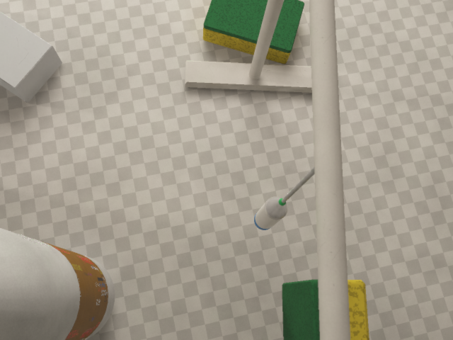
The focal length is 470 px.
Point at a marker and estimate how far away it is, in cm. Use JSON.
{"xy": [270, 213], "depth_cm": 36.7}
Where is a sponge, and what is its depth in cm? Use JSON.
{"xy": [245, 23], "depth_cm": 53.5}
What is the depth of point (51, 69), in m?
0.530
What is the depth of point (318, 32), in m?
0.239
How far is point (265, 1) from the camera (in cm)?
54.4
